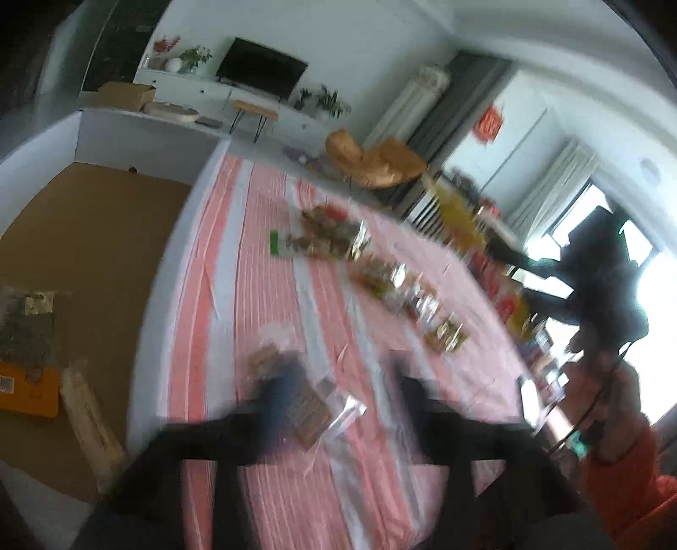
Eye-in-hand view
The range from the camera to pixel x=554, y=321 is 8 inches.
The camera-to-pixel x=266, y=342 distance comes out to 11 inches.
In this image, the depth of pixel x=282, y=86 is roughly 80 inches.
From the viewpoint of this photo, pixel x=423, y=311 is 19 inches away.
